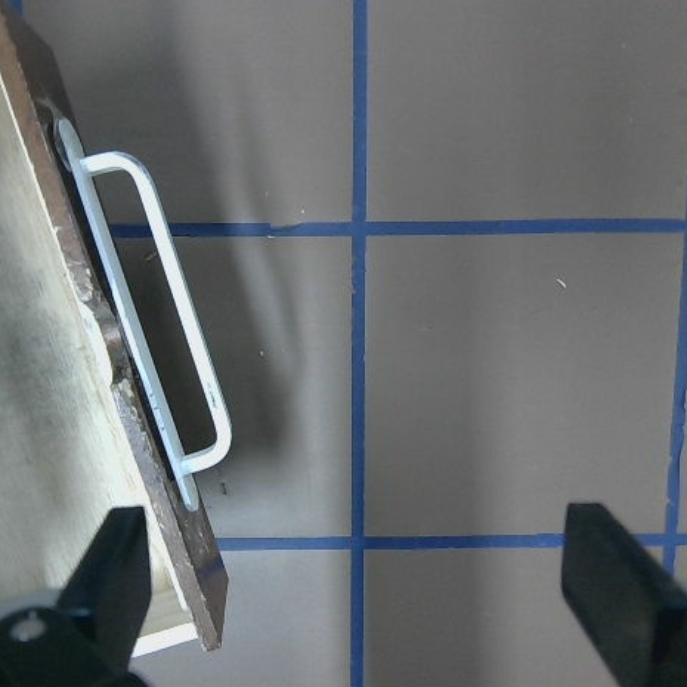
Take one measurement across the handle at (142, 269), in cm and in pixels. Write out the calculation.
Physical size: about 16.4 cm
Edges: (104, 154), (208, 467)
Size in the image = sqrt((208 - 104)^2 + (467 - 154)^2) = 330 px
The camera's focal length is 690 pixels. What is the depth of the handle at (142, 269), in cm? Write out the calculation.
Distance = focal length * physical size / size in the image = 690 * 16.4 / 330 = 34.3 cm
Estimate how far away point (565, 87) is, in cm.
47.9
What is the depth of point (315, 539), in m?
0.53
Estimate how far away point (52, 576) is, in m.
0.41
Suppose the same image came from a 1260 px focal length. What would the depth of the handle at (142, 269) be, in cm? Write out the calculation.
Distance = focal length * physical size / size in the image = 1260 * 16.4 / 330 = 62.6 cm
